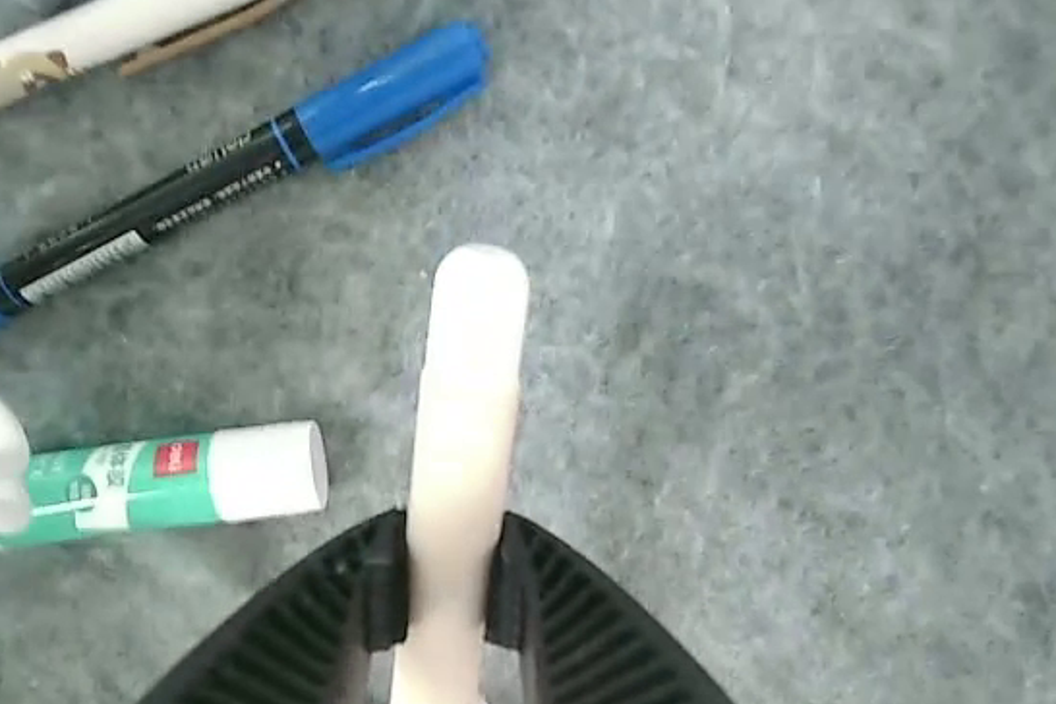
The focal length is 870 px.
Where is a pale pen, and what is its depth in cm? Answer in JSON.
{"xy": [465, 403], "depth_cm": 12.3}
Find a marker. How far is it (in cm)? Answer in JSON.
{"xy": [205, 176], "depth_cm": 18.5}
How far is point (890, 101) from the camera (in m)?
0.195
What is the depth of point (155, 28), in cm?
17.8
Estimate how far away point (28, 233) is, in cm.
19.3
